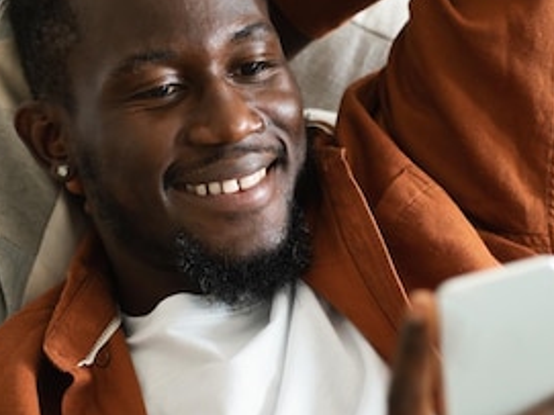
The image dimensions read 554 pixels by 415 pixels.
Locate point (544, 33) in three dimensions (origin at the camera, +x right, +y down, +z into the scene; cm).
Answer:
(21, -14, 147)

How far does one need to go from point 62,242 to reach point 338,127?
0.26m

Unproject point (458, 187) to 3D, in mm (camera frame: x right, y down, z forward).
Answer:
(147, -17, 1488)

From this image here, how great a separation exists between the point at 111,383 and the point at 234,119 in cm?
23

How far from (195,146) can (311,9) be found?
0.26m

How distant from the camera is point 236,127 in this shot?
4.63 feet

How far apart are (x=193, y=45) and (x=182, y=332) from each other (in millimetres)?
226

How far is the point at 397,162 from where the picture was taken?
148 cm

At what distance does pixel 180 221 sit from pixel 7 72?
0.26m

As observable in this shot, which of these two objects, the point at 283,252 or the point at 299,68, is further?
the point at 299,68

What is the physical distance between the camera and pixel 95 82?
4.84ft

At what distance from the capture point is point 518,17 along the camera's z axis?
1469mm

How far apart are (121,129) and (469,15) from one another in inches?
11.6

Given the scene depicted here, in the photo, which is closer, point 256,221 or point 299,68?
point 256,221

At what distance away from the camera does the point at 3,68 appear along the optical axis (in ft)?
5.23

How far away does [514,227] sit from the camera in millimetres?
1479

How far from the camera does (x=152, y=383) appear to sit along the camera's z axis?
1.45m

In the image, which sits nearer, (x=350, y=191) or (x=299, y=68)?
(x=350, y=191)

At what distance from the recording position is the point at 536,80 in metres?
1.47

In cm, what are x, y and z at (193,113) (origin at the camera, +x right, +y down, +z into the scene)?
(-7, -7, 143)

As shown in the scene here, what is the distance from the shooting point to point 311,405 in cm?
138
